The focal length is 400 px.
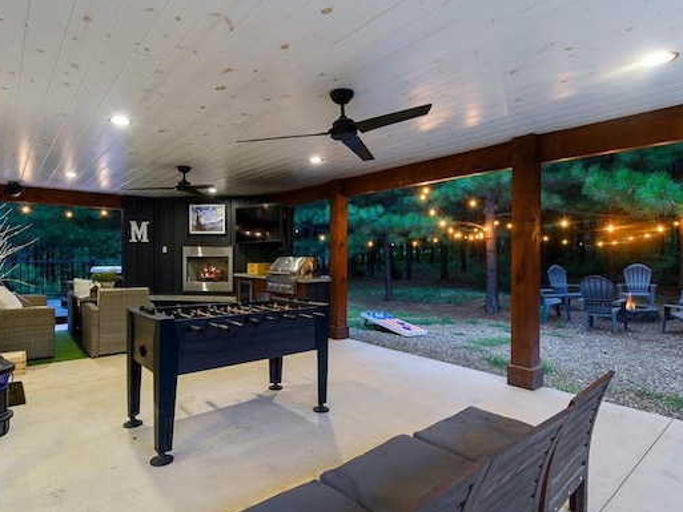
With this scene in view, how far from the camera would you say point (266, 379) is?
425 cm

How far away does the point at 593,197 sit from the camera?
6.86m

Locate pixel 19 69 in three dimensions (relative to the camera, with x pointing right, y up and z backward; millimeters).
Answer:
(-2010, 1162, -2395)

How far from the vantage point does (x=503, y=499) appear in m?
1.34

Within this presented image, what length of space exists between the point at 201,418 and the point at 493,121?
3.48m

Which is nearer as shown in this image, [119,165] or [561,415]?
[561,415]

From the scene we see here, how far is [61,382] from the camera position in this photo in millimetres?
4054

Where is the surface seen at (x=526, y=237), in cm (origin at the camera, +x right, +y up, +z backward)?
(182, 19, -405)

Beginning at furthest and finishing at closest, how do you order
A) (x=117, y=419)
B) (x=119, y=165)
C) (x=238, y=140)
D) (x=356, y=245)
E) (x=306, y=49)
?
(x=356, y=245) > (x=119, y=165) > (x=238, y=140) > (x=117, y=419) > (x=306, y=49)

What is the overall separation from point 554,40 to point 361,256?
996 centimetres

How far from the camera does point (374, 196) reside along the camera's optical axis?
10.9 m

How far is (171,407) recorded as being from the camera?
258 centimetres

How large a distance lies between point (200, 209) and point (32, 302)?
3.17 meters

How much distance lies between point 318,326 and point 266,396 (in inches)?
35.2

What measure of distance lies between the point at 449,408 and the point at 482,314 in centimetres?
541

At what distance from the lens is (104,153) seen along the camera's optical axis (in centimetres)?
440

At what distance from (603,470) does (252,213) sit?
625cm

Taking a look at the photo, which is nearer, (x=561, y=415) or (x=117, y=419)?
(x=561, y=415)

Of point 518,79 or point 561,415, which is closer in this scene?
point 561,415

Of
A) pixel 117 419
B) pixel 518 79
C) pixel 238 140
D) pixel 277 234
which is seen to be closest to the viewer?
pixel 518 79

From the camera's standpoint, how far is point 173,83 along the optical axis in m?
2.64

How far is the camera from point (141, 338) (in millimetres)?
2886

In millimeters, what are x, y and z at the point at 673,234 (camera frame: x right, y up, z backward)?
(5437, 356, -6866)
